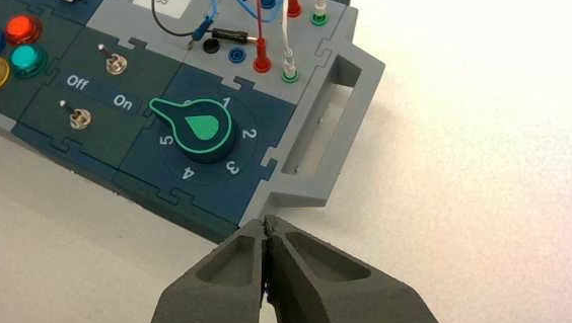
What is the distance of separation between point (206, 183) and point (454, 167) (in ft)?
0.737

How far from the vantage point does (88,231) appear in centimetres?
38.1

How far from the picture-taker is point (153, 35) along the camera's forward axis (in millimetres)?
352

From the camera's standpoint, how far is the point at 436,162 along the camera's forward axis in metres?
0.399

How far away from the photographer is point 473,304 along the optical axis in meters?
0.359

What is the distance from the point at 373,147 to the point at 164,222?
0.202m

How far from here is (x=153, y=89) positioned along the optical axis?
1.093 ft

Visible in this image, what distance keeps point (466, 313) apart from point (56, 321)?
33.9cm

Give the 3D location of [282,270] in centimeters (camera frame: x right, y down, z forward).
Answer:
(-0.1, 2.9, 11.4)

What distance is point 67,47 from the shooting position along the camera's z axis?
0.349 metres

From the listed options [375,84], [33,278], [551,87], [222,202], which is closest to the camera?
[222,202]

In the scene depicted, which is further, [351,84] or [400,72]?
[400,72]

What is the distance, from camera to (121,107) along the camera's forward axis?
0.328 m

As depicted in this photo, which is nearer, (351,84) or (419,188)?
(351,84)

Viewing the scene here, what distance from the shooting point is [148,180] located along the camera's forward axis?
1.007 ft

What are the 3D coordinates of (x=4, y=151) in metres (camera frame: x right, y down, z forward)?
(-0.287, -0.010, 0.411)

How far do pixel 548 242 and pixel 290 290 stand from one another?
34.2 cm

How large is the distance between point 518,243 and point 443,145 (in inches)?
3.93

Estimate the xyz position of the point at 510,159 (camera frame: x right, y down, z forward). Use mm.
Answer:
(195, -2, 399)

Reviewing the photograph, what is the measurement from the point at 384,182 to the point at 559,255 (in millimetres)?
145

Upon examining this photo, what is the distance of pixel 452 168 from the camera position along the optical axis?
1.302 ft

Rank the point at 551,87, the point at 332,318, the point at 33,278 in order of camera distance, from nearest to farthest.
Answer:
1. the point at 332,318
2. the point at 33,278
3. the point at 551,87

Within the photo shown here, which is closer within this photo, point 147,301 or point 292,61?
point 292,61
